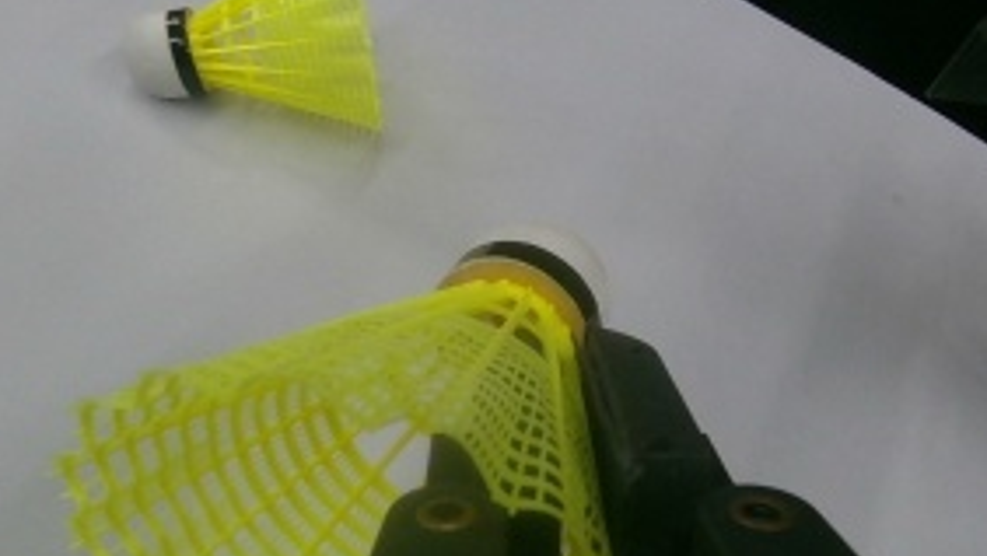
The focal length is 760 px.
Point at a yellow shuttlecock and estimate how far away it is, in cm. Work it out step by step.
Position in the image: (278, 43)
Edge pixels: (126, 66), (365, 26)
Span in pixels = √((365 − 126)² + (66 − 26)²) = 242 px
Real span ≈ 7.9 cm
Depth = focal length × real span ÷ span in pixels = 760 × 7.9 ÷ 242 = 24.8 cm
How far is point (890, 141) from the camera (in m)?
0.35
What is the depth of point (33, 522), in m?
0.18
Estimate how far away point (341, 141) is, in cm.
26.6
